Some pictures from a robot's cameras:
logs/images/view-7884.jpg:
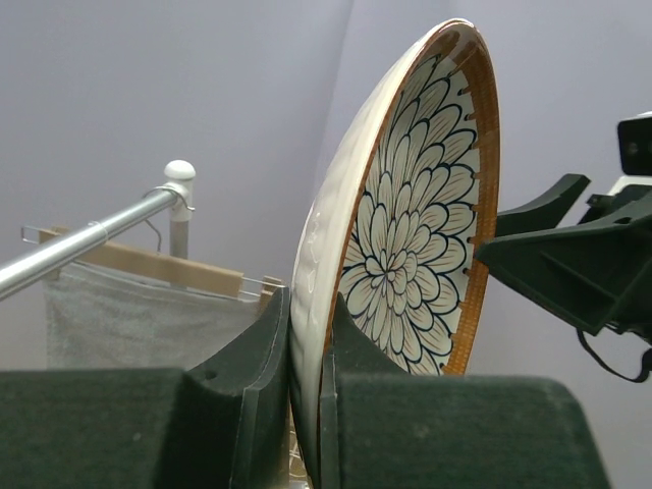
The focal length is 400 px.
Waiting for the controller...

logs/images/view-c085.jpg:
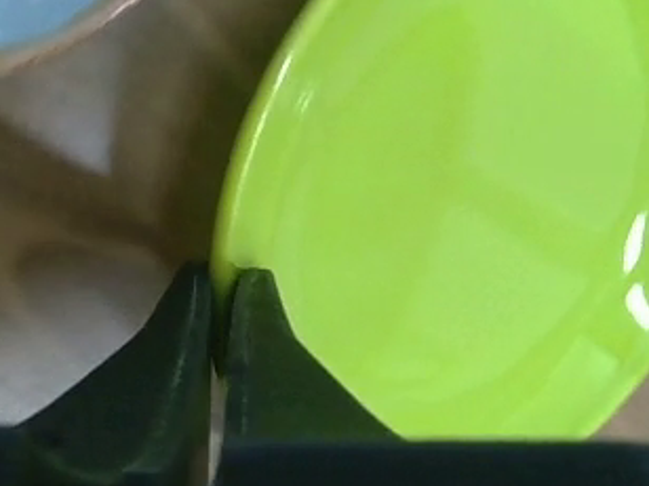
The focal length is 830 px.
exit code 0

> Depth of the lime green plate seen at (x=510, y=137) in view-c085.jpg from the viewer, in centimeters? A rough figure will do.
19 cm
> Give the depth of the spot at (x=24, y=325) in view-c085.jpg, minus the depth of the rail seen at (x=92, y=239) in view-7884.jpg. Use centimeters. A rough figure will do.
-14 cm
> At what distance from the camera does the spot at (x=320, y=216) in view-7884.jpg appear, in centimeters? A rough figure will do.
11 cm
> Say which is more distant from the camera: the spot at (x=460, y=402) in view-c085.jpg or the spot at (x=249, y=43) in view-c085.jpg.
the spot at (x=460, y=402) in view-c085.jpg
